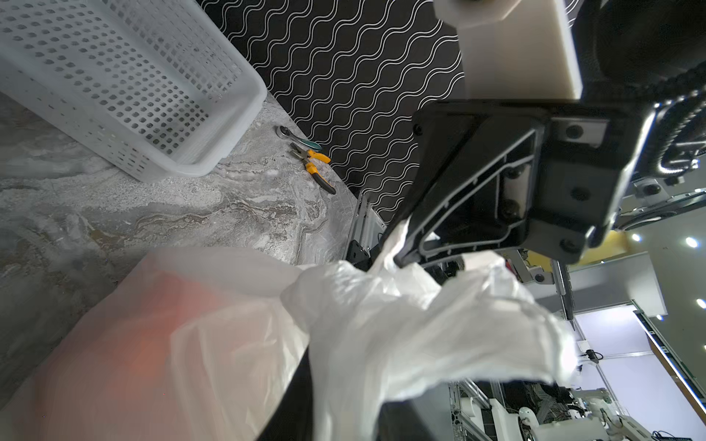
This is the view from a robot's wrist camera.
At which pixel can you see the white perforated basket, and how far away, in cm? Answer "n/a" if you can't see it.
Answer:
(134,96), 34.7 cm
How far off is the spot at (67,314) from whoever took this picture, in cm? Number only.
Answer:
22.5
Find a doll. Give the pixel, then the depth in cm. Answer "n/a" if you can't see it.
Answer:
n/a
